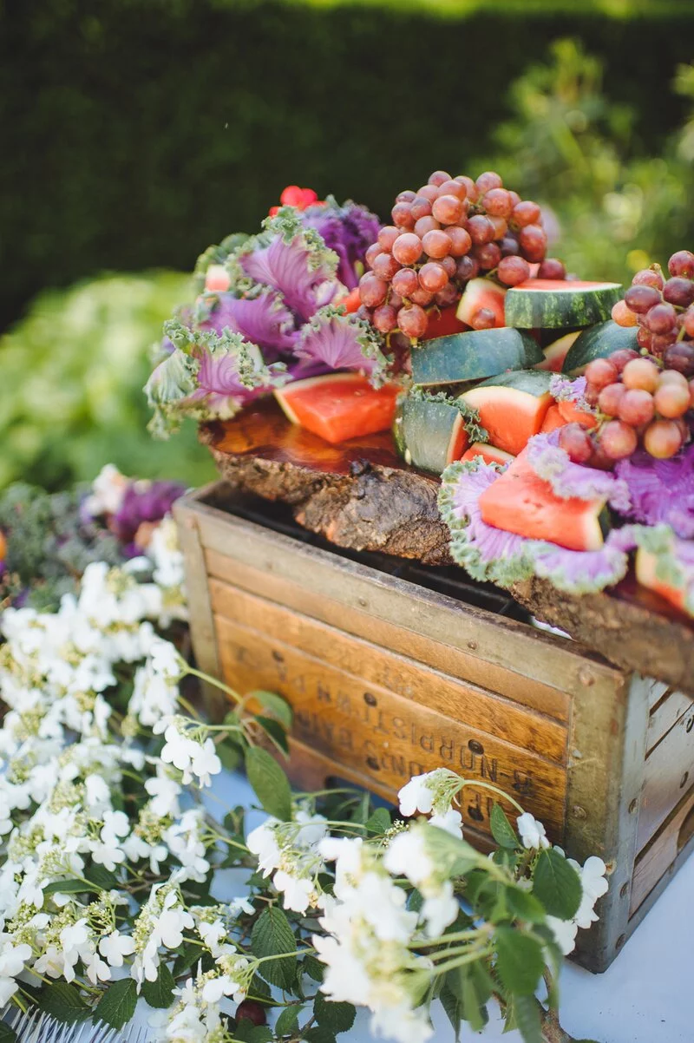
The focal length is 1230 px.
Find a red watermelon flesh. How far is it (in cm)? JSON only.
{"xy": [541, 510], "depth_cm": 81.1}
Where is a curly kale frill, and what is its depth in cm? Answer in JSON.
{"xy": [513, 547], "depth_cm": 81.6}
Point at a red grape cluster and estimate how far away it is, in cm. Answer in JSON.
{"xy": [449, 249], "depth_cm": 91.5}
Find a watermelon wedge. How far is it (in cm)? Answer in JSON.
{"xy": [473, 356], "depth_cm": 91.1}
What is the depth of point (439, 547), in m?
0.919
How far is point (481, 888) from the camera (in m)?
0.775
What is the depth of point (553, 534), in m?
0.807
